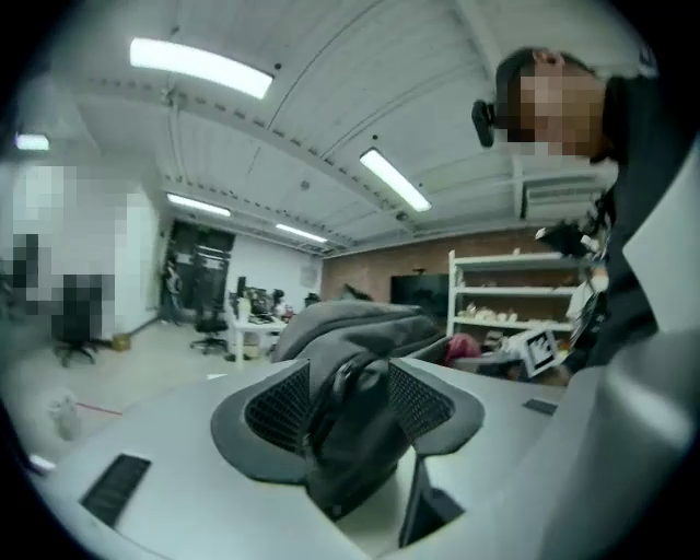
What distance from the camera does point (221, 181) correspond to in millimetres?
2263

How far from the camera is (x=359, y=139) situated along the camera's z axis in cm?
154.1

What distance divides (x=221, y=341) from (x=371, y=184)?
3.776m

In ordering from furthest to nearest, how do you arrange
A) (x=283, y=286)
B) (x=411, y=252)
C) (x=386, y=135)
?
(x=283, y=286) > (x=411, y=252) > (x=386, y=135)

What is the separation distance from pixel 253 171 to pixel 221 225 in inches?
91.89

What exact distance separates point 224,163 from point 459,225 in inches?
168.39

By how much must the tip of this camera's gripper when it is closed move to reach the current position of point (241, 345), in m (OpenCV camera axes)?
(-1.212, 0.650, 1.431)

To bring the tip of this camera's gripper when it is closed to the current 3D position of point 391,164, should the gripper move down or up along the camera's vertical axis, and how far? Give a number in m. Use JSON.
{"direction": "up", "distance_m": 1.251}

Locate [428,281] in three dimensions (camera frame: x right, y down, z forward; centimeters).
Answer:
(134.4, 1.4, 274.1)

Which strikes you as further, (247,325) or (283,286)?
(283,286)

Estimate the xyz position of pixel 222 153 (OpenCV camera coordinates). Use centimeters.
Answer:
(-185.5, -183.5, 165.3)

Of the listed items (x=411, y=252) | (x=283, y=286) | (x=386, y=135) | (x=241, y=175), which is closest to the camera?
(x=386, y=135)

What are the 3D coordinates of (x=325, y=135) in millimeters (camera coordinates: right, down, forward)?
(-297, -1665, 1507)

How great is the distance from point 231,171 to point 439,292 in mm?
4014

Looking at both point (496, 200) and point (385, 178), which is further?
point (496, 200)

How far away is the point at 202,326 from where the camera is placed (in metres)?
2.143

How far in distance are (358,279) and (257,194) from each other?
319.7 cm

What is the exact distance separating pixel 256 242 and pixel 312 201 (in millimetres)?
2439

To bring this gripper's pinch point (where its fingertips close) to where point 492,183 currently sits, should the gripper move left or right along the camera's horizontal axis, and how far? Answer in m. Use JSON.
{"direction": "right", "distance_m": 1.858}

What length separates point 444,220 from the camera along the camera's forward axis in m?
3.039

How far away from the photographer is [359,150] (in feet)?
5.611

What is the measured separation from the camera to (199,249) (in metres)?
3.511

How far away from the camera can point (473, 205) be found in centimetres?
231.6

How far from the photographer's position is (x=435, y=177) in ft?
6.401

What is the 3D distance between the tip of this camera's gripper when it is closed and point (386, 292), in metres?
3.808

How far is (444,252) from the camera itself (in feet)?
9.828
